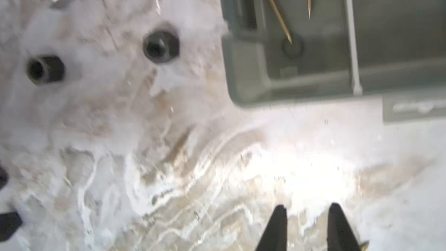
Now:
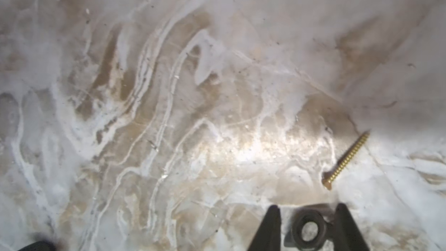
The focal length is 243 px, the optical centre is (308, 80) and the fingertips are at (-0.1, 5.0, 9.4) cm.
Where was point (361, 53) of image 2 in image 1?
[371, 185]
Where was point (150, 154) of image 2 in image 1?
[193, 222]
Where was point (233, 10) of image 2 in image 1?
[283, 135]
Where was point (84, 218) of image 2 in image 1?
out of view
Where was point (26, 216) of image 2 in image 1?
[71, 249]
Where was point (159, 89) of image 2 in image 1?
[213, 176]
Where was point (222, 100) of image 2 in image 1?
[260, 195]
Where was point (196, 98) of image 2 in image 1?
[241, 188]
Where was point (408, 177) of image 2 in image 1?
out of view
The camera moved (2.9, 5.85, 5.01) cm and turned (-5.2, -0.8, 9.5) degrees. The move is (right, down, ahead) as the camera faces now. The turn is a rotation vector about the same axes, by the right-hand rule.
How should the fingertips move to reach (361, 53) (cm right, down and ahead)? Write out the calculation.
Match in image 1: (371, 185)
Lens distortion: small, but non-square pixels can throw off triangulation
Depth by eye ≈ 12.5 cm
Right of the camera = (x - centre x) · depth / focal length = (361 - 308) · 12.5 / 243 = 2.7 cm
Down from the camera = (y - centre y) · depth / focal length = (53 - 80) · 12.5 / 243 = -1.4 cm
Offset = (right, down, depth) - fingertips = (2.7, -1.4, 12.5) - (-0.1, 5.0, 9.4) = (2.8, -6.4, 3.1) cm
Between the fingers? no
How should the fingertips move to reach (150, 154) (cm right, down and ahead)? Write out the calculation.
Match in image 1: (193, 222)
Lens distortion: small
Corrected for the turn = (193, 222) rotated by (5.2, 0.8, -9.5) degrees = (224, 209)
Shift in x = 224 - 150 = 74 px
Pixels from centre = 224 - 308 = -84 px
Depth = (focal length · move right - pixels from centre · move ahead) / shift = (243 · 2.9 - (-84) · 5.01) / 74 = (704.7 - (-420.84)) / 74 = 1125.54 / 74 = 15.2 cm
Right of the camera ≈ -9.9 cm
Down from the camera ≈ 4.3 cm
Offset = (right, down, depth) - fingertips = (-9.9, 4.3, 15.2) - (-0.1, 5.0, 9.4) = (-9.8, -0.7, 5.8) cm
Between the fingers? no
